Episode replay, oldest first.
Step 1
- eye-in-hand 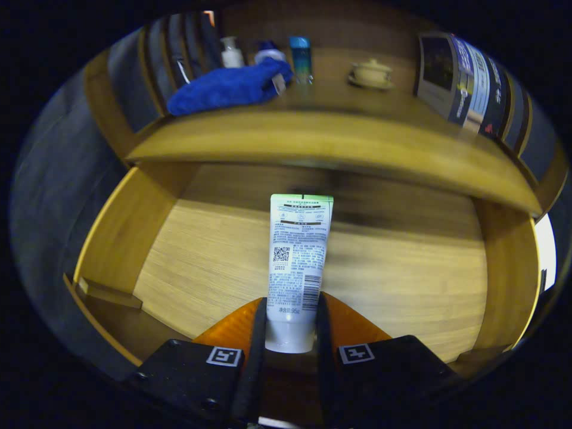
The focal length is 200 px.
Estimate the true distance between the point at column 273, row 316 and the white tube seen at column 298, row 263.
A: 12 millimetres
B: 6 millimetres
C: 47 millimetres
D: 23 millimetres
C
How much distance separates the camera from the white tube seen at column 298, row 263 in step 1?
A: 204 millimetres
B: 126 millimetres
B
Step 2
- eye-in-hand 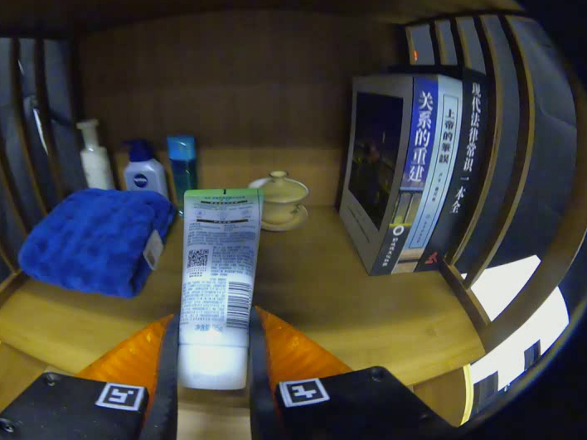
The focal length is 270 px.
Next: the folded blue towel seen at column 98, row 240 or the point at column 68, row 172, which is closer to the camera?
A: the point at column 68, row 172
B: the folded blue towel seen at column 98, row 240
B
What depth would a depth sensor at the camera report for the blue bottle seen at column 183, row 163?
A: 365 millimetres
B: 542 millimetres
A
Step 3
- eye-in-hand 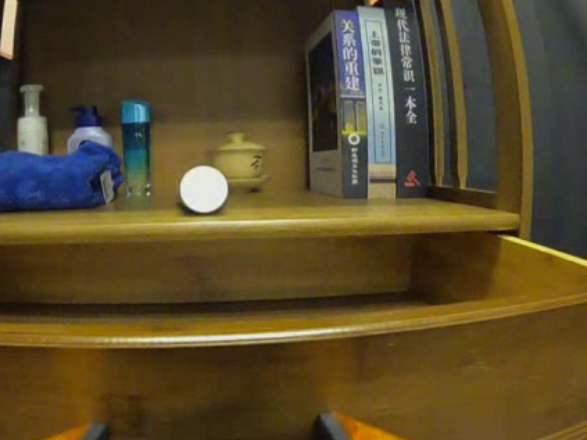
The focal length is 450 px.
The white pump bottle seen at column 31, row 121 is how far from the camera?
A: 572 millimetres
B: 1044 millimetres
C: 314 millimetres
A
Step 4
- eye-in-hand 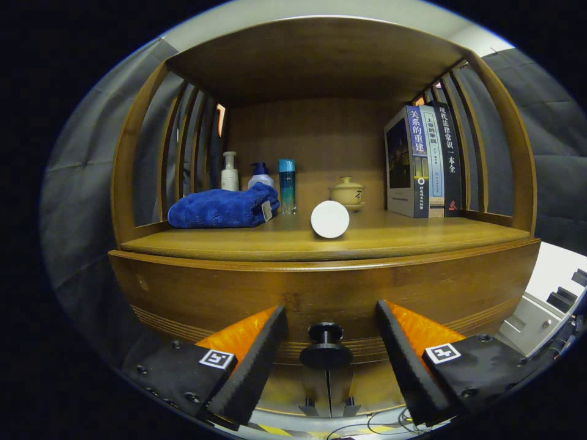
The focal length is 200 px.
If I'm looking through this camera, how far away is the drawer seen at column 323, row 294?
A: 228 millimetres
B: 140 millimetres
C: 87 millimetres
B
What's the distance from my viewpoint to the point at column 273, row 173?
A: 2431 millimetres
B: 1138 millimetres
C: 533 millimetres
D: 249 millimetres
C
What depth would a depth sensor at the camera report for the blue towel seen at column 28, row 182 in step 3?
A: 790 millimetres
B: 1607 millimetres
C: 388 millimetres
C
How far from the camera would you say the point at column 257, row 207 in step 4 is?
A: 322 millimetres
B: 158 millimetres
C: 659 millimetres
A
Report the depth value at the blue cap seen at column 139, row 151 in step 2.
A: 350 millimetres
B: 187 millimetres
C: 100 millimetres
A
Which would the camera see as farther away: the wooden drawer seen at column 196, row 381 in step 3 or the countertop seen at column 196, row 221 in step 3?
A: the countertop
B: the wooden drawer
A
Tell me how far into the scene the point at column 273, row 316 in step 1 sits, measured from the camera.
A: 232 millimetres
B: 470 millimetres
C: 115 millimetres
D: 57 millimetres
C
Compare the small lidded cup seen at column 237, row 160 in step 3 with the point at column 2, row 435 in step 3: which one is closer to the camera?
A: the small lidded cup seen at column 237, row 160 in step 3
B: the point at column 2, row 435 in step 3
B
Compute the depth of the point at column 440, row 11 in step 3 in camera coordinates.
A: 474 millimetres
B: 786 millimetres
A
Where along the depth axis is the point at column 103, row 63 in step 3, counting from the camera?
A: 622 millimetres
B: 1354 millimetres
A
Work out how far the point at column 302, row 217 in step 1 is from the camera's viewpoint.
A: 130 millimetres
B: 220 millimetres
A
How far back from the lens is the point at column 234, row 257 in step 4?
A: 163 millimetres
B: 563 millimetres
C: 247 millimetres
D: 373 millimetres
A
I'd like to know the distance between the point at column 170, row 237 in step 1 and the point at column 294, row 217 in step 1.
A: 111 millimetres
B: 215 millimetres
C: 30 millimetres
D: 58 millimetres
B
